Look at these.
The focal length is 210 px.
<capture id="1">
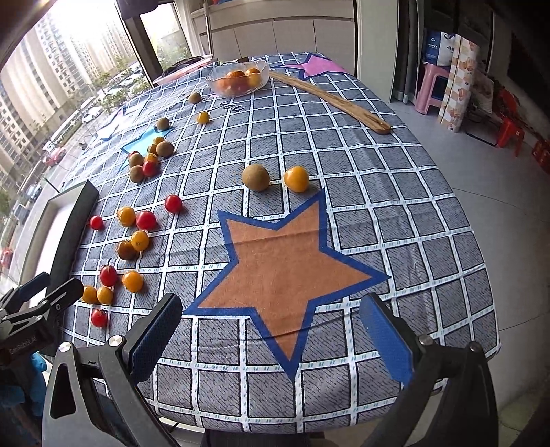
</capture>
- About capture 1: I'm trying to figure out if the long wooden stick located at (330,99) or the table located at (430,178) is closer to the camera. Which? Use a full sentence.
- Comparing the long wooden stick located at (330,99) and the table located at (430,178), the smaller distance from the camera belongs to the table.
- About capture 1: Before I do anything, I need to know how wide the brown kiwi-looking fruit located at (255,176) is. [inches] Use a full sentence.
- The real-world width of the brown kiwi-looking fruit located at (255,176) is close to 1.1 inches.
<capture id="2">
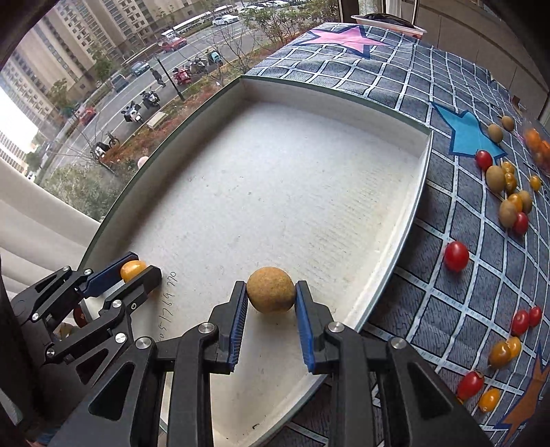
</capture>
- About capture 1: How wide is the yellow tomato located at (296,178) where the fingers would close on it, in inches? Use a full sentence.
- The real-world width of the yellow tomato located at (296,178) is close to 1.0 inches.
